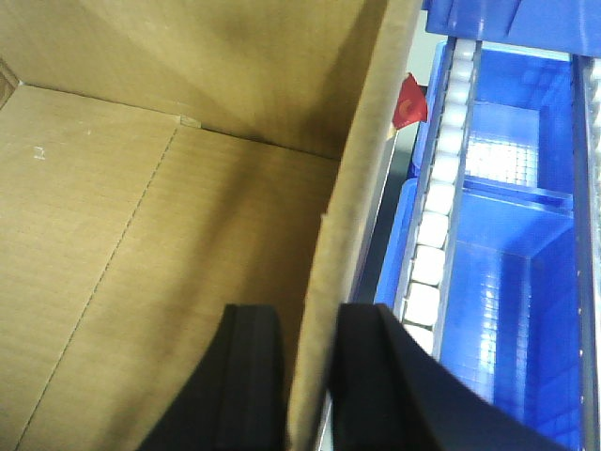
the spot at (370,34) observed depth (inches): 8.6
the spot at (130,336) observed depth (inches): 11.1
the spot at (72,432) observed depth (inches): 10.2
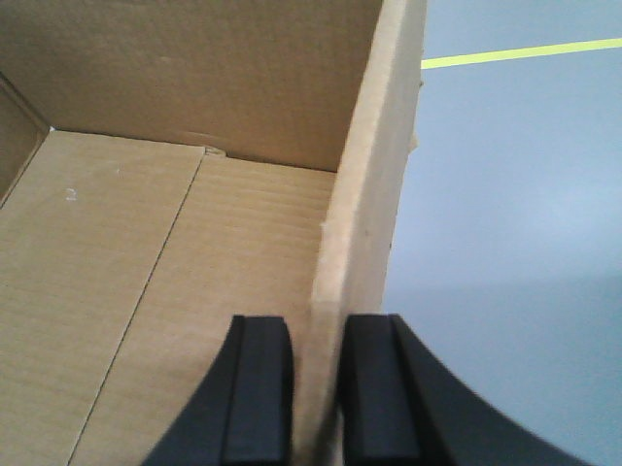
the spot at (173,15) observed depth (inches): 9.9
the spot at (115,23) observed depth (inches): 10.5
the spot at (46,176) observed depth (inches): 15.1
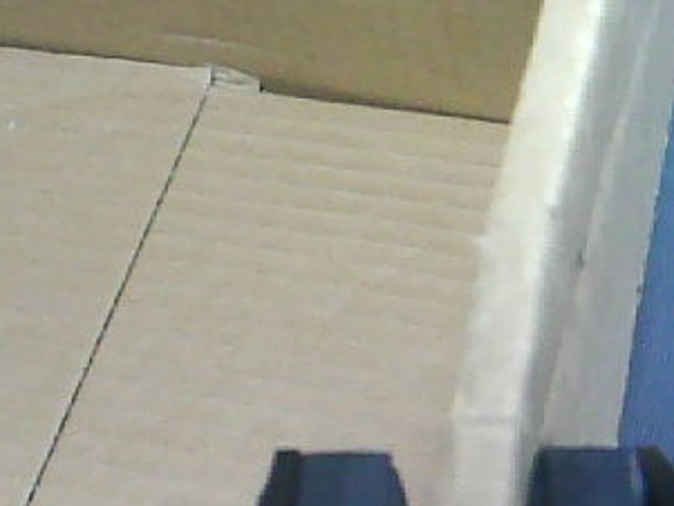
the spot at (339,61) observed depth (inches): 13.2
the spot at (377,14) observed depth (inches): 12.2
the spot at (314,135) observed depth (inches): 13.8
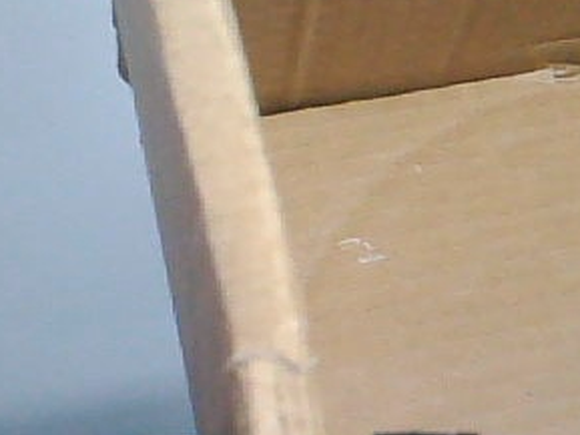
the spot at (356,211) observed depth (inches): 13.0
the spot at (490,149) observed depth (inches): 13.7
the spot at (512,341) observed depth (inches): 12.3
